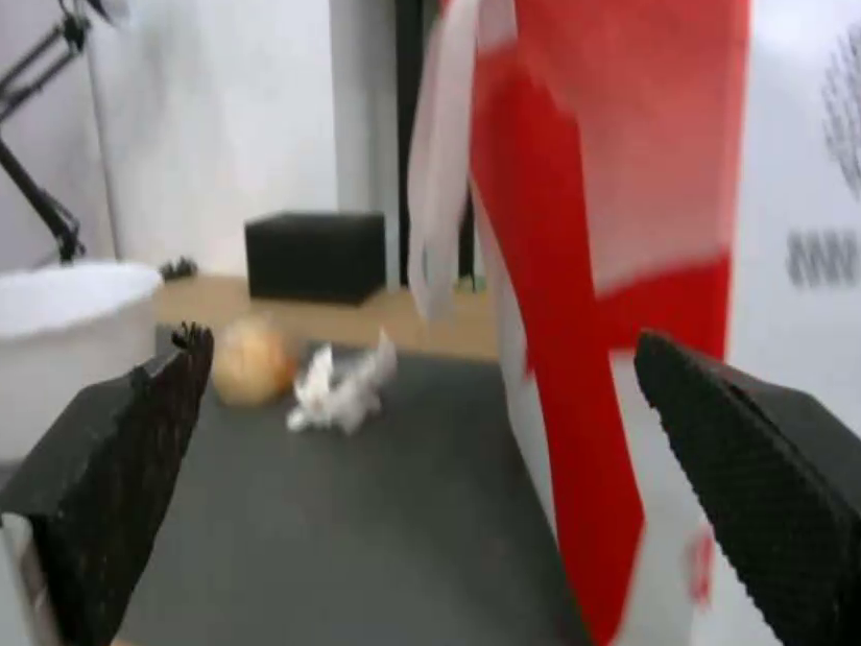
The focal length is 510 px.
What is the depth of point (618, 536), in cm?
20.1
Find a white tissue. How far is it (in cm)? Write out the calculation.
Position in the image: (335, 397)
Edge pixels: (296, 380), (384, 383)
Apparent size = sqrt((384 - 296)**2 + (383 - 380)**2) = 88 px
Physical size ~ 8.0 cm
Depth = focal length * physical size / apparent size = 510 * 8.0 / 88 = 46.4 cm
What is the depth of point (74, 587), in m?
0.071
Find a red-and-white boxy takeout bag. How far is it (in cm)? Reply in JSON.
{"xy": [662, 134], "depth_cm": 16.6}
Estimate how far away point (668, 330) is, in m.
0.172
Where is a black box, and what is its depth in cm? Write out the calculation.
Position in the image: (304, 256)
Edge pixels: (247, 258), (384, 258)
Apparent size = 384 - 247 = 137 px
Physical size ~ 21.7 cm
Depth = focal length * physical size / apparent size = 510 * 21.7 / 137 = 80.8 cm
